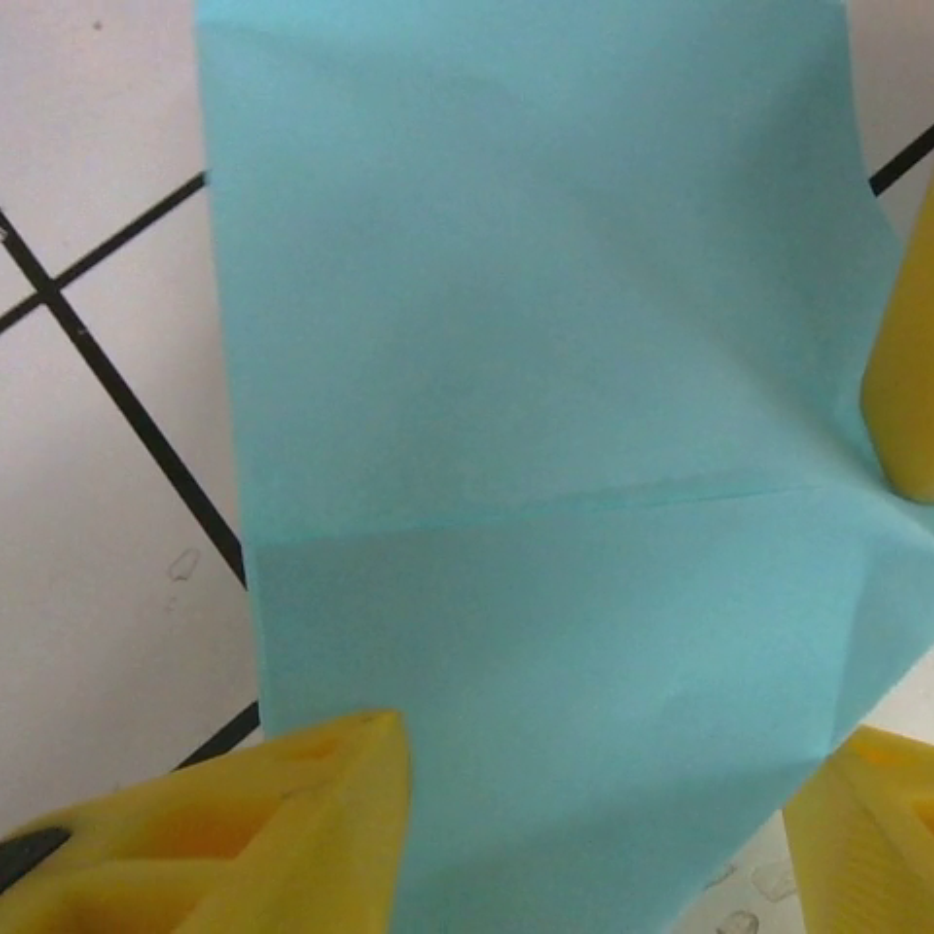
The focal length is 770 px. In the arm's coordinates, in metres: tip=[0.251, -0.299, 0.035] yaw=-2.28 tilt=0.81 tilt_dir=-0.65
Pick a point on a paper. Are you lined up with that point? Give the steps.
Paper: at (555, 253)
Going straight down, the gripper lands at: (594, 751)
Offset right in the picture ≈ -0.007 m
Offset up in the picture ≈ 0.081 m
Picture right, in the arm's axes = (cos(yaw), sin(yaw)) = (cos(-2.28), sin(-2.28)) = (-0.651, -0.759)
Picture up, in the arm's axes = (-sin(yaw), cos(yaw)) = (0.759, -0.651)
Move = offset right × picture right + offset up × picture up = -0.007 × (-0.651, -0.759) + 0.081 × (0.759, -0.651) = (0.066, -0.047) m
New position = tip + move = (0.251, -0.299) + (0.066, -0.047) = (0.317, -0.346) m
Length of the move = √(0.066² + (-0.047)²) = 0.081 m
Lined up (within 0.02 m)? 0.081 ≥ 0.02, so no
